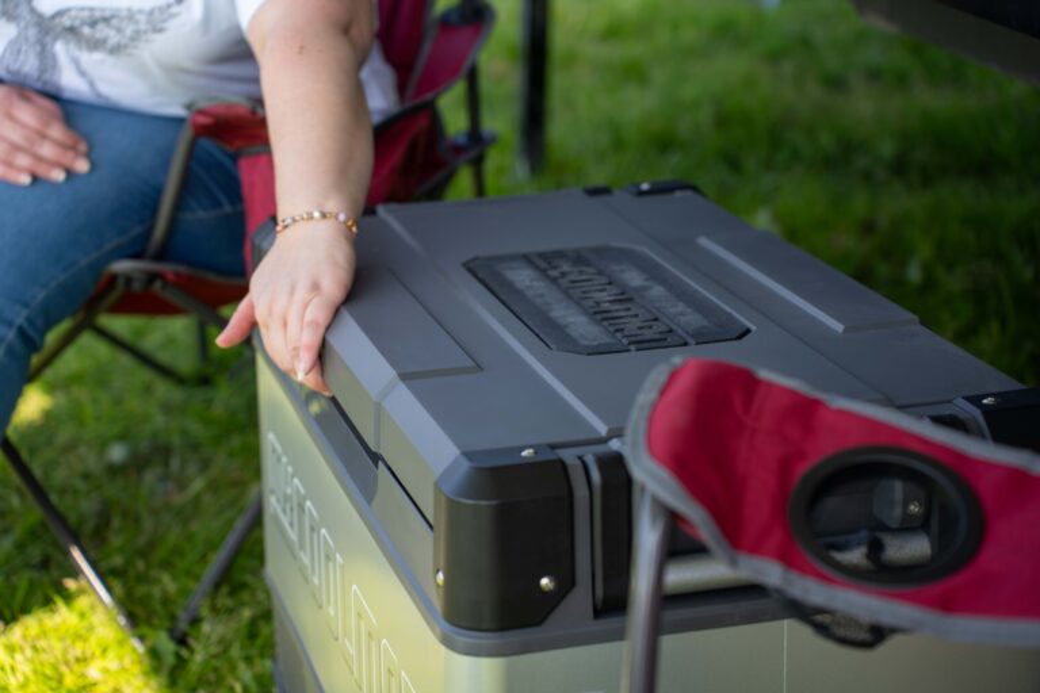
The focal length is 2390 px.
* **the beaded bracelet at pixel (318, 217) vs the cup holder in chair arm at pixel (886, 517) (larger):** the cup holder in chair arm
* **lens-to-beaded bracelet at pixel (318, 217) distance:** 1.75 m
* **camera-to-cup holder in chair arm at pixel (886, 517) distance:** 1.47 m
